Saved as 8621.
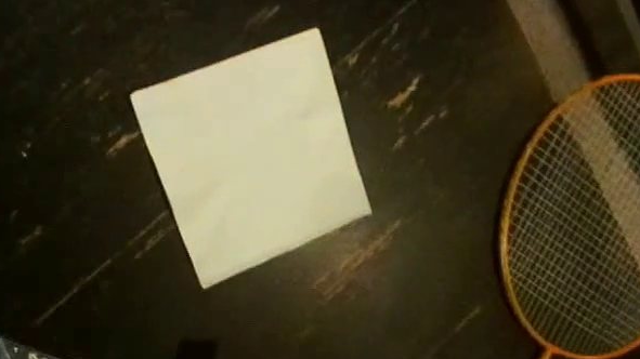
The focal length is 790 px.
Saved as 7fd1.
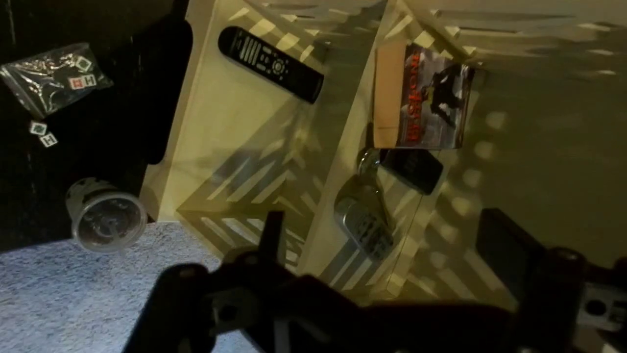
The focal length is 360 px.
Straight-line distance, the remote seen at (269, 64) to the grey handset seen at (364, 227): 14 inches.
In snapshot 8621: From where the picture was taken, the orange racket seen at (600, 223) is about 32 inches away.
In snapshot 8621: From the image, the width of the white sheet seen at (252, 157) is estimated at 7 inches.
